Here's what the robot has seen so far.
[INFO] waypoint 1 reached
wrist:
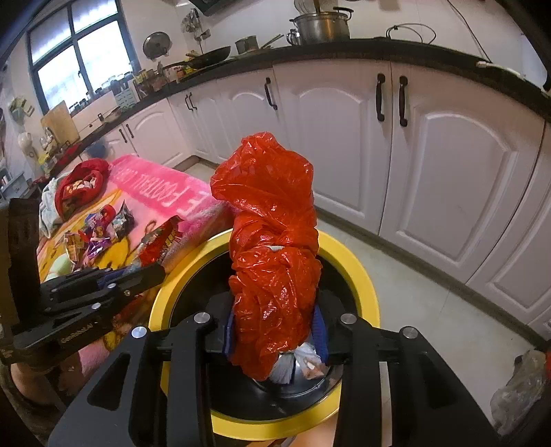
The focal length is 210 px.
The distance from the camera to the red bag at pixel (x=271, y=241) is 10.3 cm.
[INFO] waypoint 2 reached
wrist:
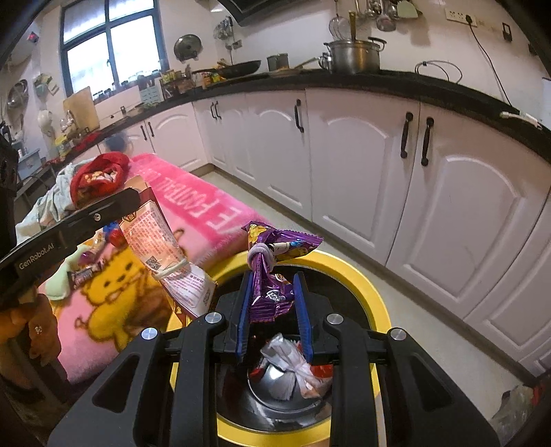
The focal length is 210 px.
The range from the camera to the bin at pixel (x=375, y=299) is 22.1 cm.
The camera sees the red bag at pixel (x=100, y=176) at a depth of 42.9 cm.
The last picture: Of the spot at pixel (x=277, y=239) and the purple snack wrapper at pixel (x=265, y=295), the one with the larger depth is the spot at pixel (x=277, y=239).
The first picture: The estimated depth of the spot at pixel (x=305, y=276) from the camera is 9.1 cm.
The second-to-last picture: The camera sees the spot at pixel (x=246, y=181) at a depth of 11.2 cm.
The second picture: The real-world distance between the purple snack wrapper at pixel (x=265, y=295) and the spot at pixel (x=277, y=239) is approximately 4.1 cm.
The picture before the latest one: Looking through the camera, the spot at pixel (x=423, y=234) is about 54.5 cm away.
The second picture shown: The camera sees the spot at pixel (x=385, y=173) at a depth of 53.8 cm.
